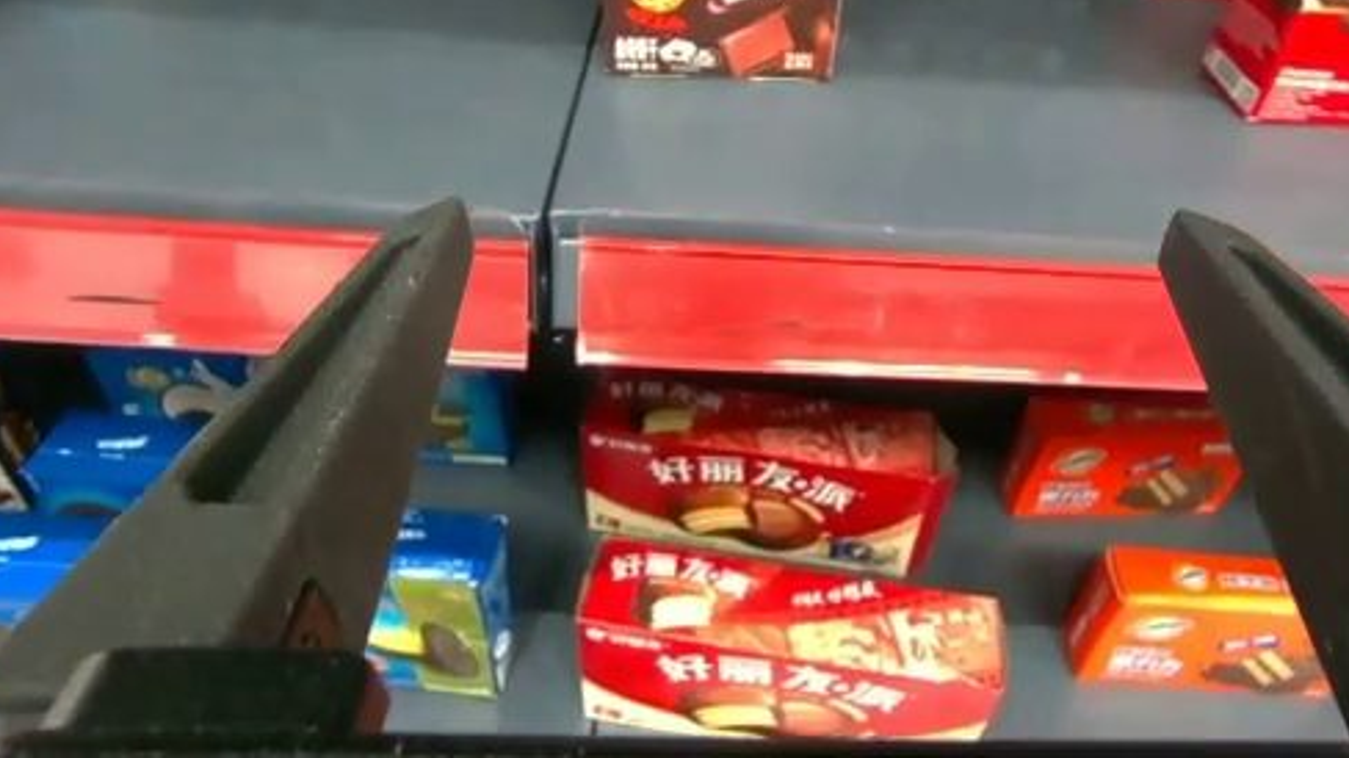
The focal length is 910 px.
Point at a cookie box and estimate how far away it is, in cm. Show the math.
Location: (736, 645)
Endpoints: (579, 625), (1006, 686)
Size in the image = √((1006 - 579)² + (686 - 625)²) = 431 px
Actual size ≈ 22.7 cm
Distance from the camera = focal length × actual size / size in the image = 910 × 22.7 / 431 = 47.9 cm
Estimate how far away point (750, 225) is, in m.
0.272
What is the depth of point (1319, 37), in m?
0.335
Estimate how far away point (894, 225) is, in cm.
27.7
